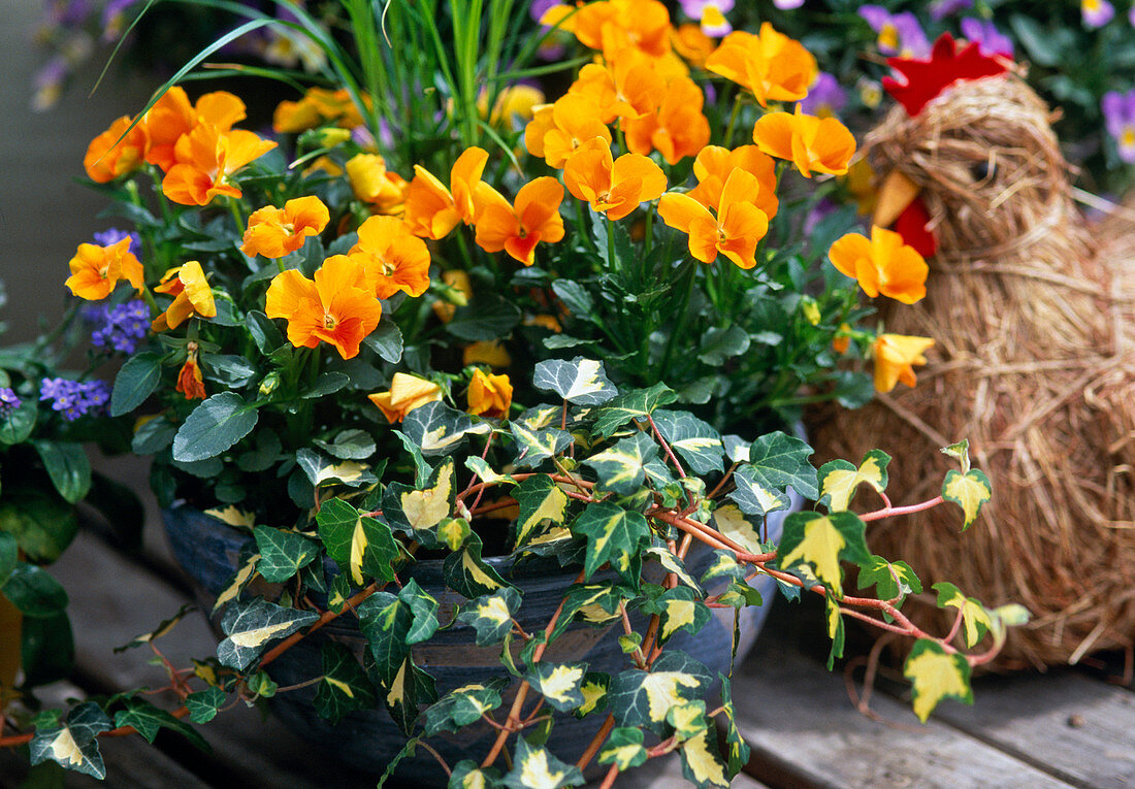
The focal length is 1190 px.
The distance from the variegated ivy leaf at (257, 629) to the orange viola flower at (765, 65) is 32.1 cm.
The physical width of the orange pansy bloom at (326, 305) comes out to 4.5 cm.
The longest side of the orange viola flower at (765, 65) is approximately 4.6 cm.
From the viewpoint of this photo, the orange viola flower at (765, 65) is 52.6 cm away.
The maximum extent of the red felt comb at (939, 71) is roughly 6.4 cm.
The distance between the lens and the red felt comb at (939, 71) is 62.9 cm.
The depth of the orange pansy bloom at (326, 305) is 45.5 cm.
